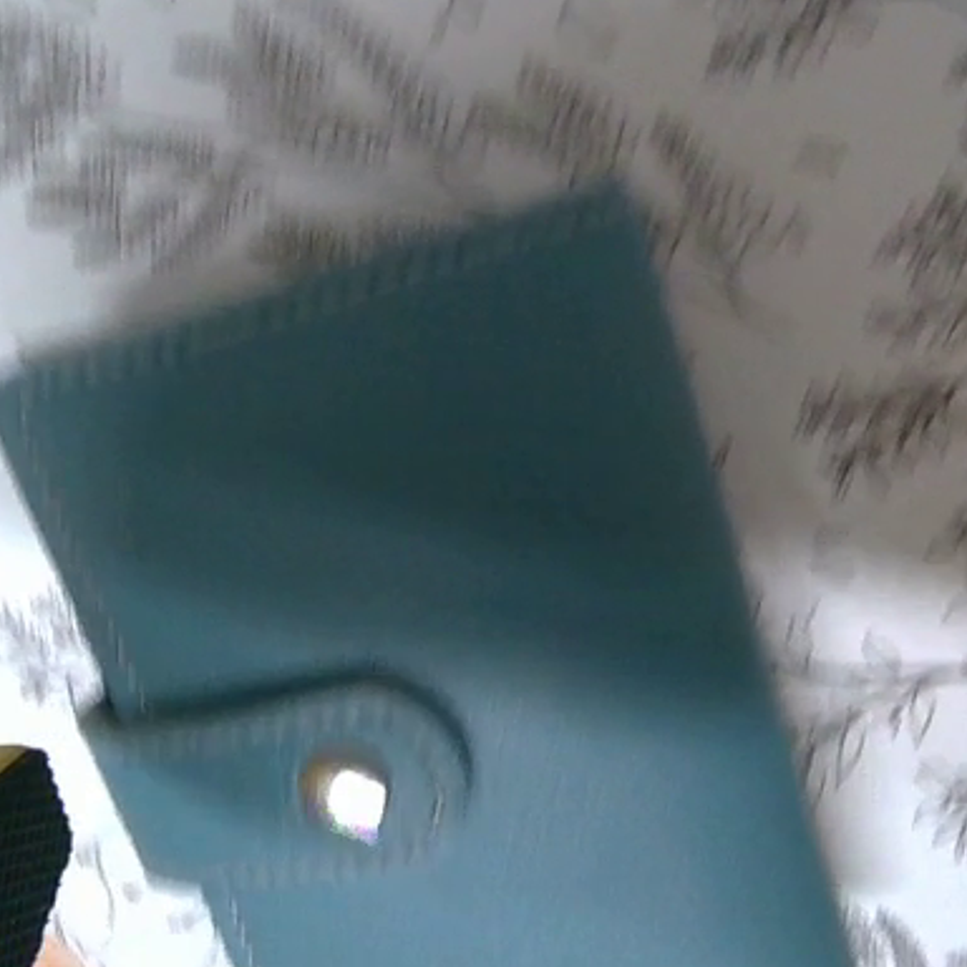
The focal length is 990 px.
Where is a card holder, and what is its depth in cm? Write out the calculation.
Pixel: (384, 522)
Endpoints: (107, 776), (744, 593)
Size in pixels = sqrt((744 - 107)^2 + (776 - 593)^2) = 663 px
Physical size: about 7.5 cm
Distance from the camera = focal length * physical size / size in pixels = 990 * 7.5 / 663 = 11.2 cm
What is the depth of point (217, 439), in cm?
10.3
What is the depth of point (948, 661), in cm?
12.2
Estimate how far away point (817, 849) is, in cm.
12.0
